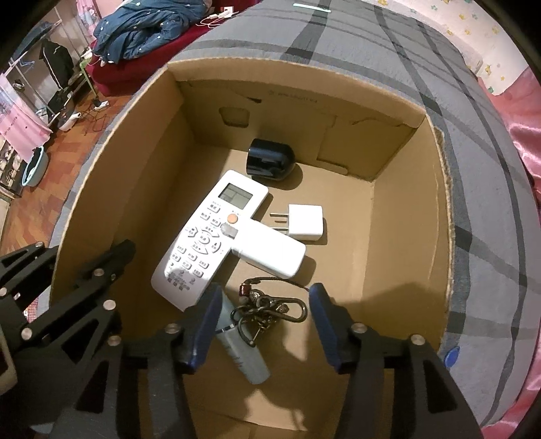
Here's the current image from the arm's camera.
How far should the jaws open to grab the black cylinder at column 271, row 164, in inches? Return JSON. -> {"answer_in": 1.7}
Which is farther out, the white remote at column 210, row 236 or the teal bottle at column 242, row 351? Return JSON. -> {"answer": "white remote"}
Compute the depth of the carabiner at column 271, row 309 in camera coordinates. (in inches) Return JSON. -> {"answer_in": 6.5}
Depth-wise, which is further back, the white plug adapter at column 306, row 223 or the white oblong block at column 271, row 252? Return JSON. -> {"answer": "white plug adapter"}
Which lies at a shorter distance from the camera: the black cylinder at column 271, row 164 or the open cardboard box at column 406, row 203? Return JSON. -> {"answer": "open cardboard box"}
